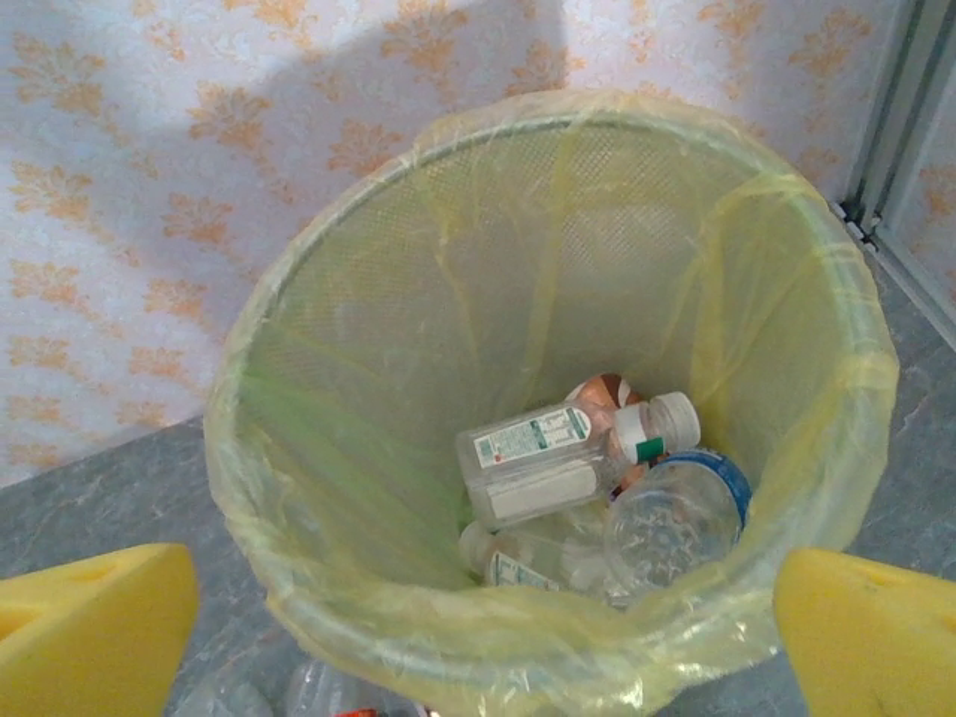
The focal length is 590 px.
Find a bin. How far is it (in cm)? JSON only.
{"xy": [372, 344], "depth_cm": 35.3}
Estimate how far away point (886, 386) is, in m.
0.182
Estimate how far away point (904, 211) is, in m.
0.539
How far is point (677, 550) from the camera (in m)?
0.297
